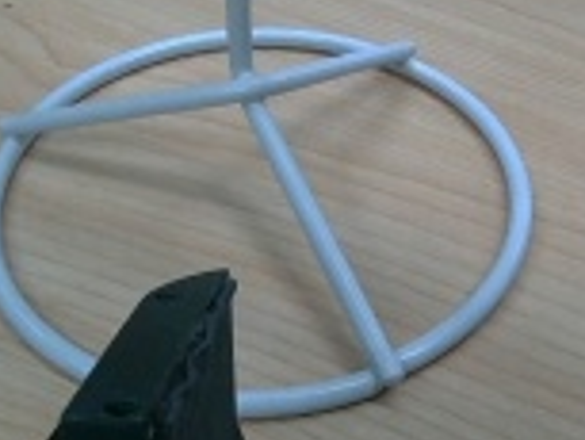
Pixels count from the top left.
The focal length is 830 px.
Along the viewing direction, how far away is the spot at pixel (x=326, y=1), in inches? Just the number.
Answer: 11.0
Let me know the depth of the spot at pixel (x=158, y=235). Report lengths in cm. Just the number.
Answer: 20.4
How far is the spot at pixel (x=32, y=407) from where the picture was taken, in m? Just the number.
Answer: 0.170
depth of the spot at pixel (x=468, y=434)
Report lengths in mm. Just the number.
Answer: 162
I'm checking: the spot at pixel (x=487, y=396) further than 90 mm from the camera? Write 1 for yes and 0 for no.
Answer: 1
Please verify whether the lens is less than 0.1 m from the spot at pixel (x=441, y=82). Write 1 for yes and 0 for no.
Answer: 0
